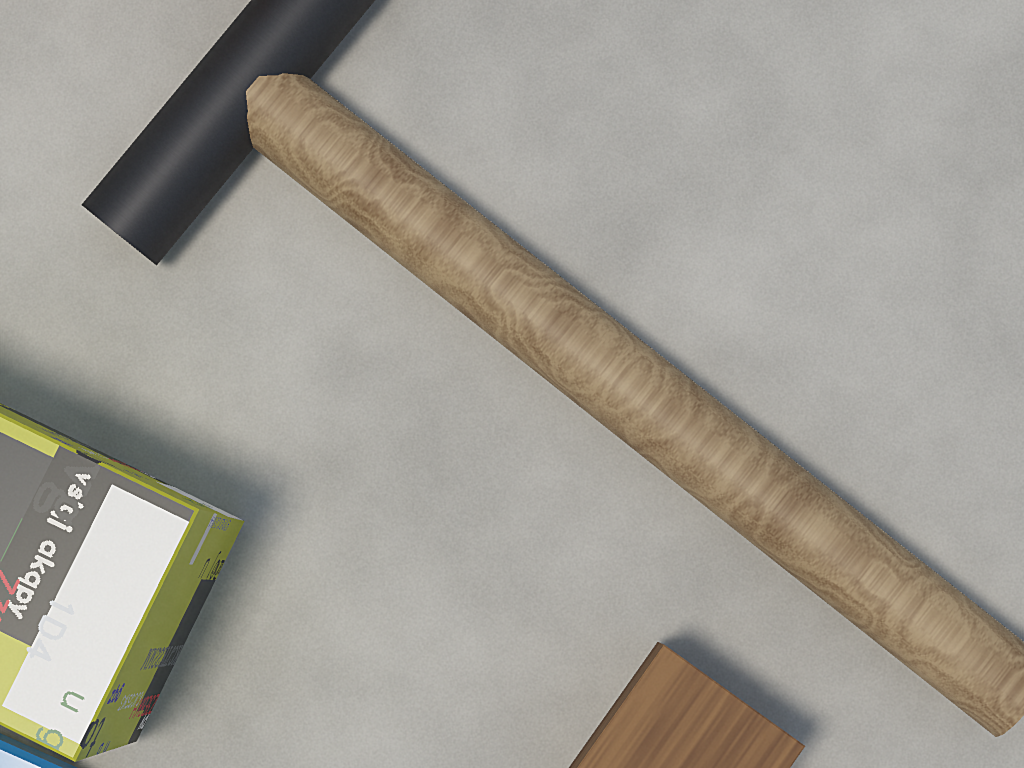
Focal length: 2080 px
**Give me the range from the camera to pixel (982, 596). Tell me briefly.**
575 millimetres or so.

**How far would I have to move to get from pixel (477, 215) to pixel (28, 693) in a straight line? Answer in a sentence.**
I'd say 175 millimetres.

**What distance separates pixel (477, 215) from the camera? Tell me briefly.**
Estimated at 570 millimetres.

**How far off is pixel (28, 693) from whoever took this picture? Answer in a sentence.**
It's about 504 millimetres away.

**Give me the range from the camera to pixel (25, 433). Tell me briefly.**
Close to 510 millimetres.

**Is distance camera to pixel (602, 404) smaller than 230 millimetres?**
Nope

**How much distance lies between pixel (25, 433) and pixel (570, 289), point to point? Answer in a sentence.**
It comes to 152 millimetres.

**i need the depth for pixel (570, 289)
Tell me briefly.**
Roughly 567 millimetres from the viewpoint.

